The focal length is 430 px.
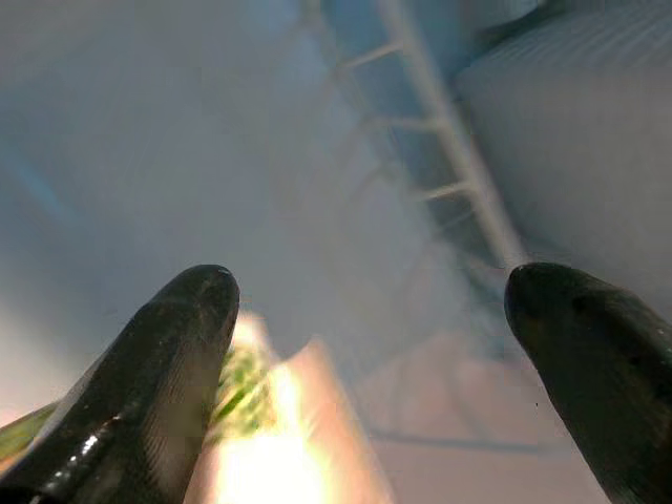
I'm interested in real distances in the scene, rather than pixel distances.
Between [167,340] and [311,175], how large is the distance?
0.224 meters

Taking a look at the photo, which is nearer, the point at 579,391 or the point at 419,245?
the point at 579,391

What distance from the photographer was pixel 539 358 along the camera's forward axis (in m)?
0.088

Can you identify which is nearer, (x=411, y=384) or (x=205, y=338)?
(x=205, y=338)

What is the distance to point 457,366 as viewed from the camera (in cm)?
29.6

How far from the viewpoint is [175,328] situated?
69 mm

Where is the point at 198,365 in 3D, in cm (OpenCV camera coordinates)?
(-2.4, 2.1, 7.4)

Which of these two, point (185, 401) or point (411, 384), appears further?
point (411, 384)

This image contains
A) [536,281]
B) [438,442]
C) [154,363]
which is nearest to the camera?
[154,363]

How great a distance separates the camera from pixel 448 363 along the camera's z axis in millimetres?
298

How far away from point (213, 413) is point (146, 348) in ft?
0.110

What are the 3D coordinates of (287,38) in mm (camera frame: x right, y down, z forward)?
(-31, -133, 267)

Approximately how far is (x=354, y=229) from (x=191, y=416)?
0.757ft

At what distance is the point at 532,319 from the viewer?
9.0 centimetres

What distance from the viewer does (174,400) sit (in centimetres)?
6.5

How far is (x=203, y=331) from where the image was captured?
0.076m

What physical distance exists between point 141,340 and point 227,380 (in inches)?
1.39

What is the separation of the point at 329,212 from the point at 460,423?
0.165m

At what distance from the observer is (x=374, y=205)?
1.001 feet

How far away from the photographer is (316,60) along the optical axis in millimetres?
284

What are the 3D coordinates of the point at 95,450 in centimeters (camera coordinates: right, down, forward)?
(-3.0, 2.5, 5.2)

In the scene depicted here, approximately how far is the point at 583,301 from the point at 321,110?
0.240 metres

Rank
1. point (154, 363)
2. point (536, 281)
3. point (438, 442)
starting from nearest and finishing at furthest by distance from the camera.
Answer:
point (154, 363) < point (536, 281) < point (438, 442)
